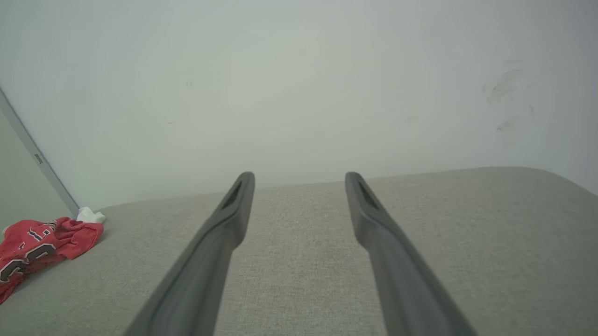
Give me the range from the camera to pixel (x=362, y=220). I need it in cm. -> 8.2 cm
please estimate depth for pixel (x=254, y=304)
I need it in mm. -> 250 mm
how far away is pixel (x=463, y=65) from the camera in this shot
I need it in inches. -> 19.0 in
